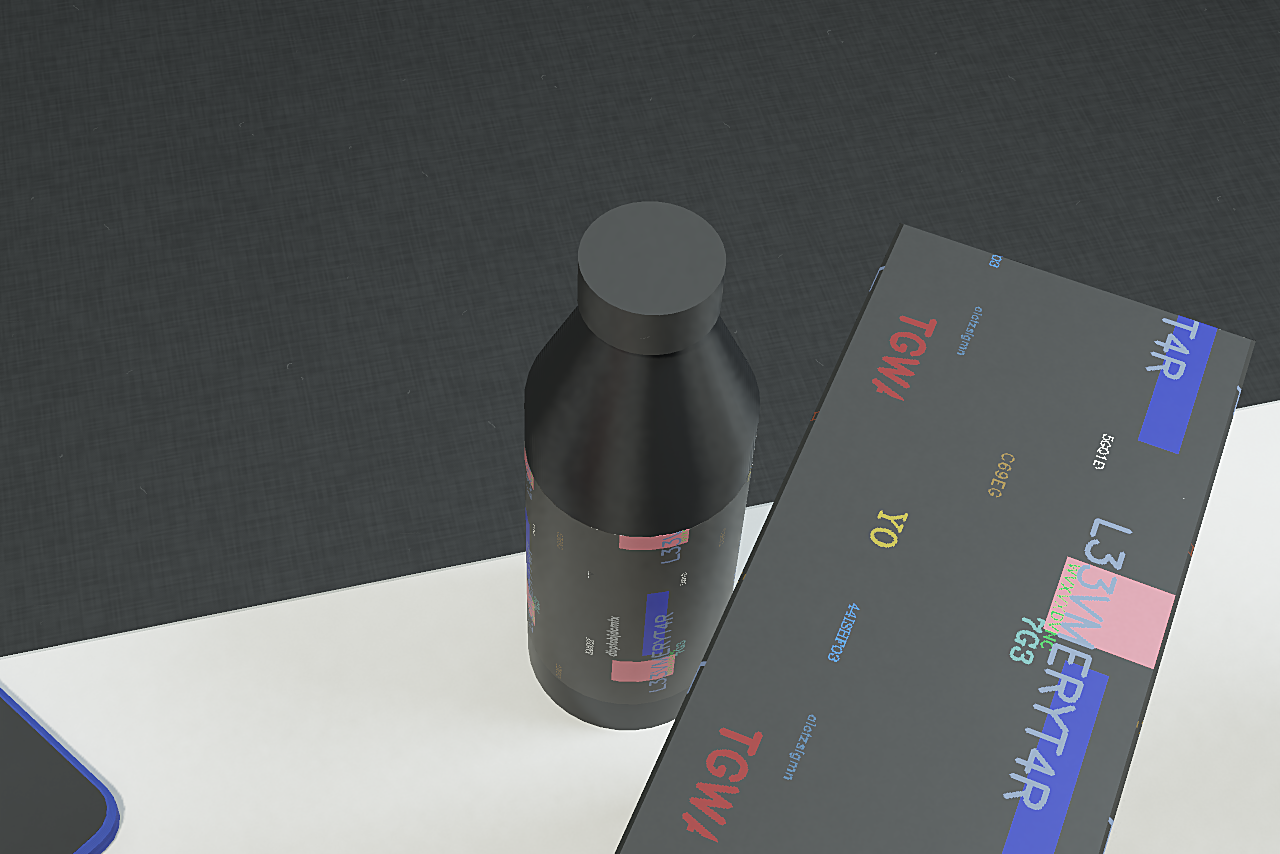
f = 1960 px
the spot at pixel (529,647) to the bottle located at (636,470) dist: 0.116 m
the spot at pixel (529,647)-the bottle located at (636,470) closer to camera: the bottle located at (636,470)
depth reading for the spot at pixel (1245,428): 0.575 m
the spot at pixel (1163,664) or the spot at pixel (790,477) nearer camera: the spot at pixel (790,477)
range to the spot at pixel (387,736): 0.507 m
viewer distance to the spot at pixel (1063,279): 0.326 m
distance from the spot at pixel (1163,664) to the spot at pixel (1063,279): 0.232 m
